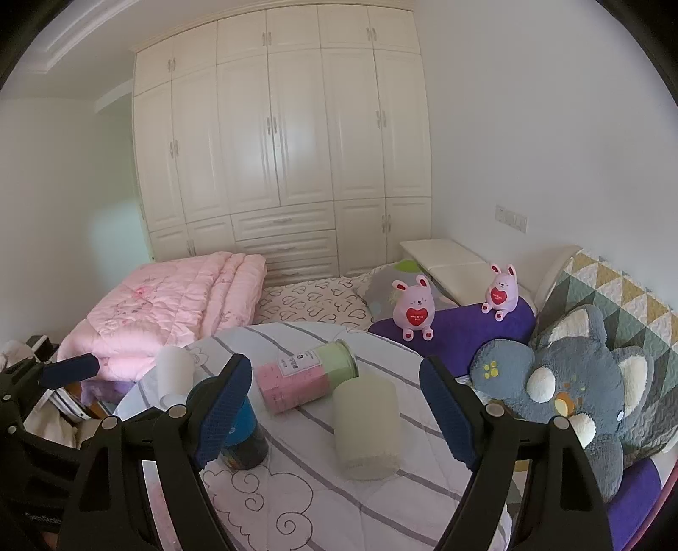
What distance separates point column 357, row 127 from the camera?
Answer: Somewhere near 1.61 m.
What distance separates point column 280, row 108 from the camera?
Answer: Somewhere near 1.50 m.
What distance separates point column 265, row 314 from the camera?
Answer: Somewhere near 1.36 m.
